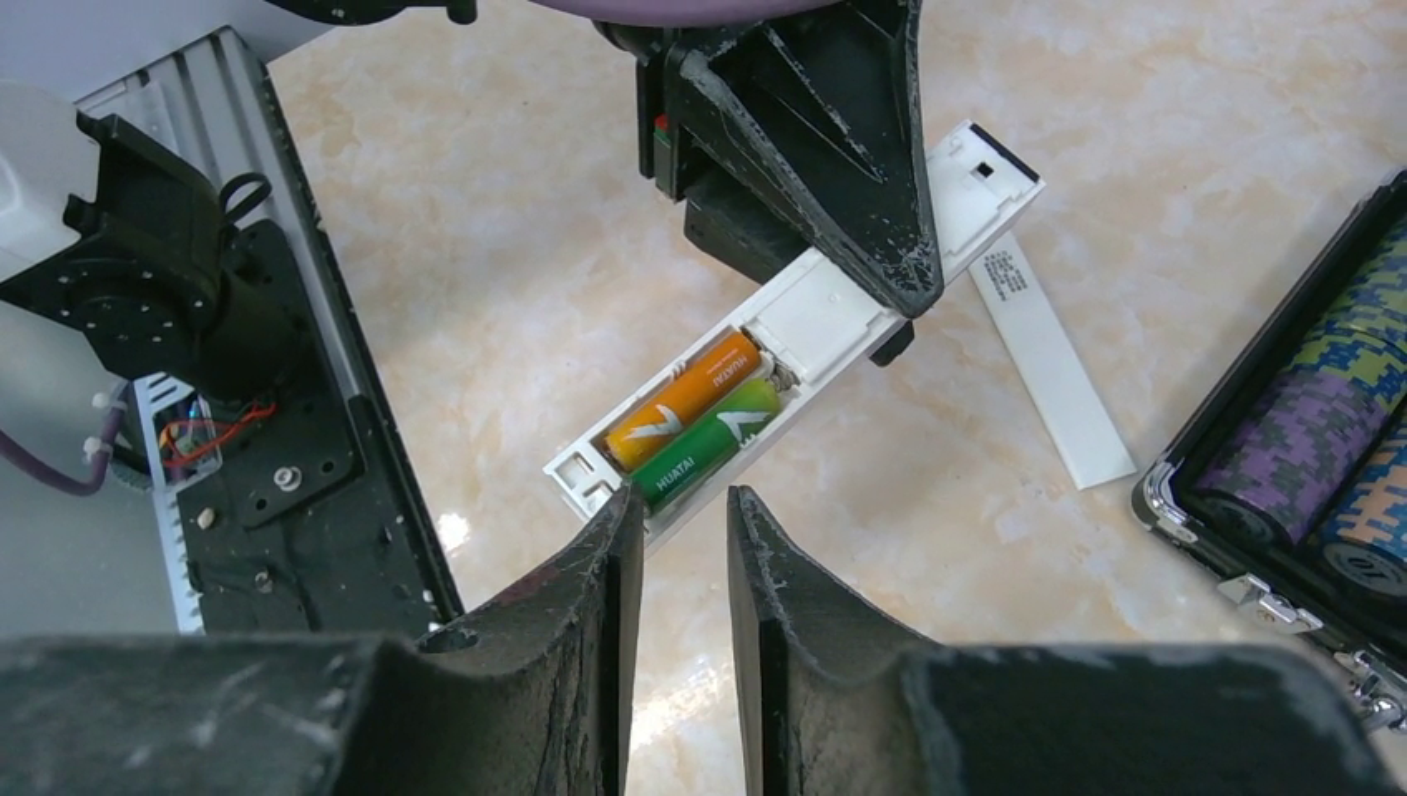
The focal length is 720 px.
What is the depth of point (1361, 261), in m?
0.315
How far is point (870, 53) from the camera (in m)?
0.189
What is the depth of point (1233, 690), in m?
0.033
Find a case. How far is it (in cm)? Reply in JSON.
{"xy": [1286, 596], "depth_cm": 26.4}
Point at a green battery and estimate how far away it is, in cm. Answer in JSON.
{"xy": [740, 415], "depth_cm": 16.5}
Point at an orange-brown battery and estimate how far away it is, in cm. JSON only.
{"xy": [730, 360], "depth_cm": 17.0}
